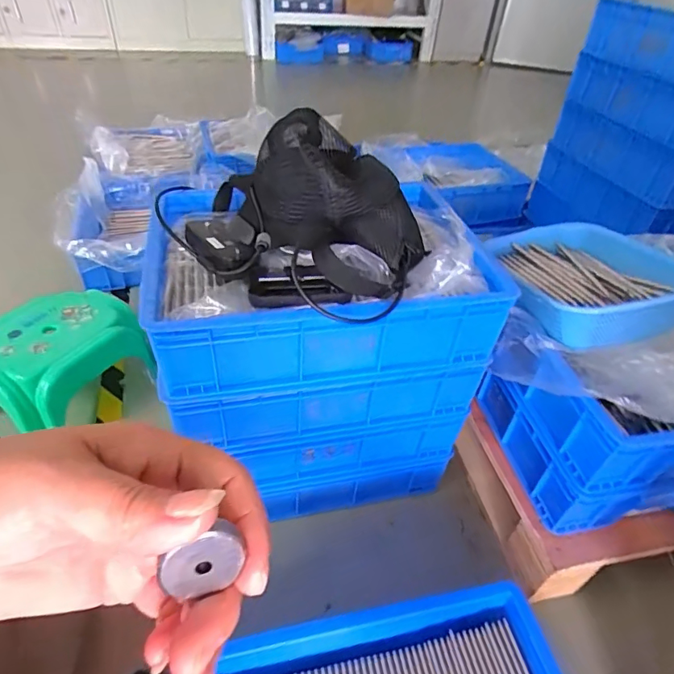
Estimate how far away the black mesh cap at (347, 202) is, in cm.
55.2
